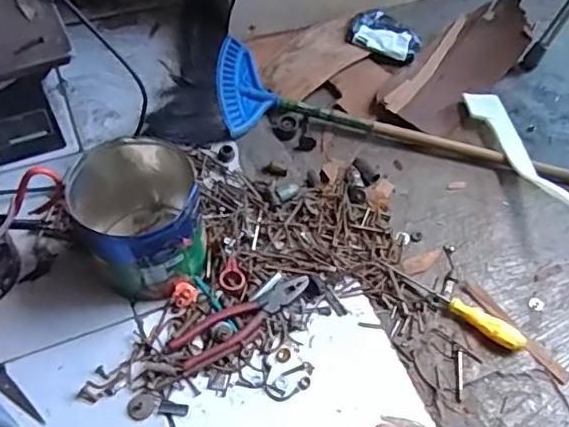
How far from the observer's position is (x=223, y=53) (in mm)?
1023

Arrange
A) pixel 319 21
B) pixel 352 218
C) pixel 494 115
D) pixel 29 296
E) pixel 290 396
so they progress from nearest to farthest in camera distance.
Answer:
pixel 290 396 → pixel 29 296 → pixel 352 218 → pixel 494 115 → pixel 319 21

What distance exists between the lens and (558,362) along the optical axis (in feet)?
2.478

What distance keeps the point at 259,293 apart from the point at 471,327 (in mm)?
290

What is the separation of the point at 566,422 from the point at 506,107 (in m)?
0.539

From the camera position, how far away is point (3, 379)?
2.319ft

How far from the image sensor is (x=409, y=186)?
2.998ft

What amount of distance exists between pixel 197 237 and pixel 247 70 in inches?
14.85

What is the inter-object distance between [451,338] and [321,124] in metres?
0.407

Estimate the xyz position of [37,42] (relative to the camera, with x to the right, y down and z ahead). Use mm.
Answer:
(-278, -191, 688)

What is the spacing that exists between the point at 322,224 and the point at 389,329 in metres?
0.176

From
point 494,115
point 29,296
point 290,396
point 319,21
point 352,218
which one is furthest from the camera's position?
point 319,21

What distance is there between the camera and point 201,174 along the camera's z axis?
35.10 inches

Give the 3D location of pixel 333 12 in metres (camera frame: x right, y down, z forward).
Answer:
(0.091, -0.367, 1.107)

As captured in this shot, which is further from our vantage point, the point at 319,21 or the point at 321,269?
the point at 319,21

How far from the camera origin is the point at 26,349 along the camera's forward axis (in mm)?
742

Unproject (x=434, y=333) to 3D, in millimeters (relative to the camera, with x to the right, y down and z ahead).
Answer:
(202, 162, 779)

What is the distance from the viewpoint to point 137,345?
2.404ft

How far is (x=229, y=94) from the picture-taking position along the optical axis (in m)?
0.968

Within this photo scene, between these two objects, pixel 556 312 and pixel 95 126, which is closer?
pixel 556 312

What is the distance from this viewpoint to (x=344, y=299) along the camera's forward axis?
2.577 ft

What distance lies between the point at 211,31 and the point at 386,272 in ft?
1.711
